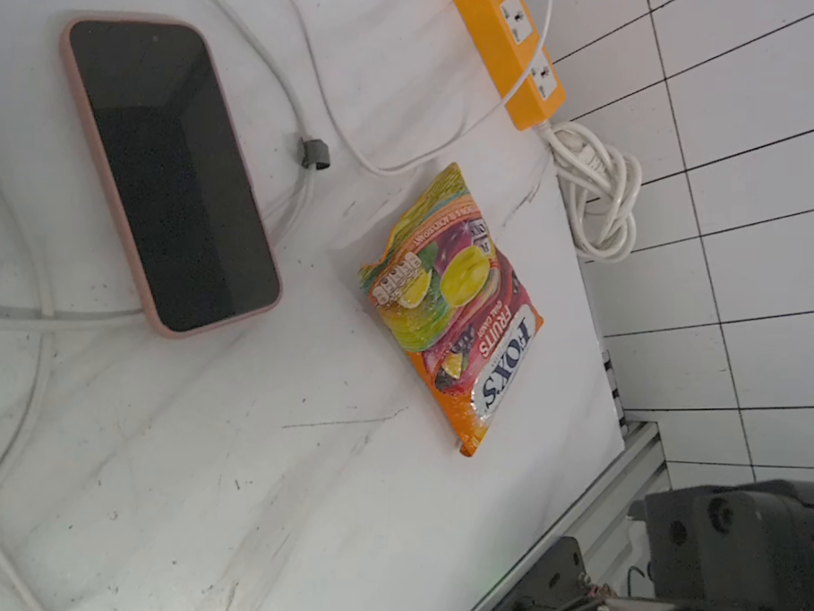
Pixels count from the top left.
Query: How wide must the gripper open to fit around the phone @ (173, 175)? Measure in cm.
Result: Roughly 7.5 cm.
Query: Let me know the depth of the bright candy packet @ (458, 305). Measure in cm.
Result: Roughly 40.9 cm.
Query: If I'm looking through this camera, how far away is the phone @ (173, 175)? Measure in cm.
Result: Roughly 30.3 cm.
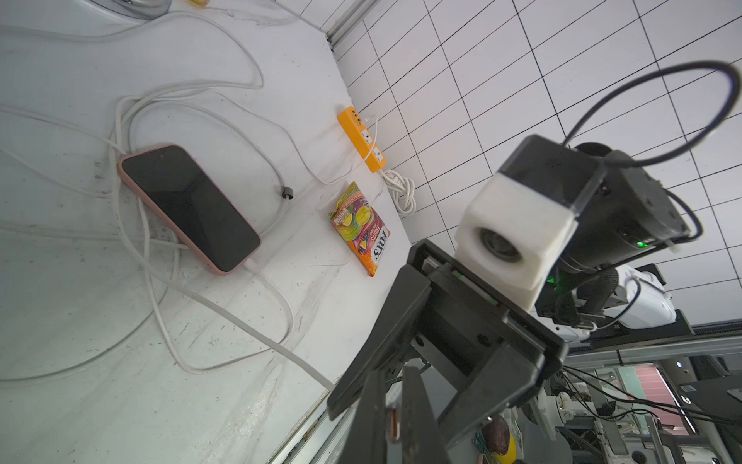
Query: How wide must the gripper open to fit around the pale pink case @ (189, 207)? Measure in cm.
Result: Roughly 7.1 cm.
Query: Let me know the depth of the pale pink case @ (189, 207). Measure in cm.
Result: Roughly 29.6 cm.
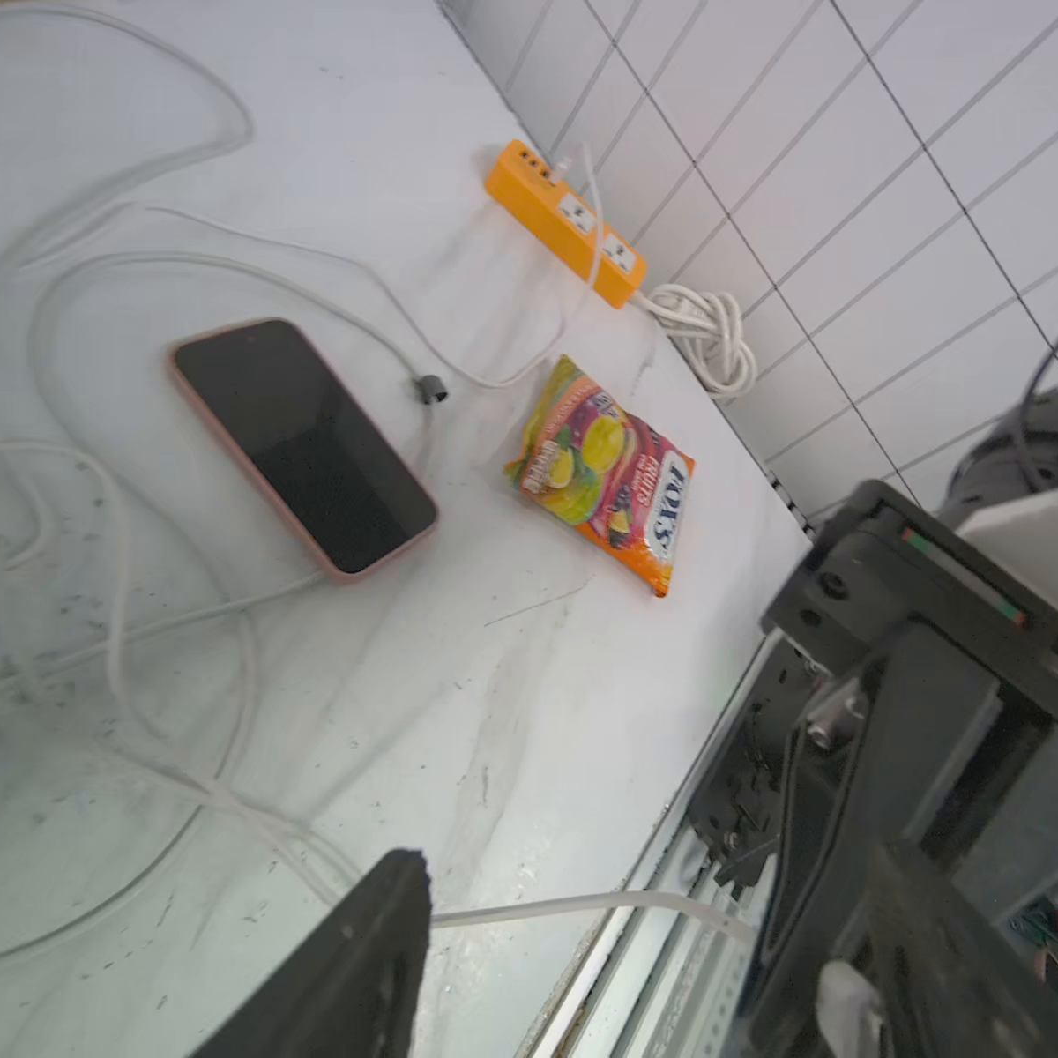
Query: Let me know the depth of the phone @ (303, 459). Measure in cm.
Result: Roughly 32.7 cm.
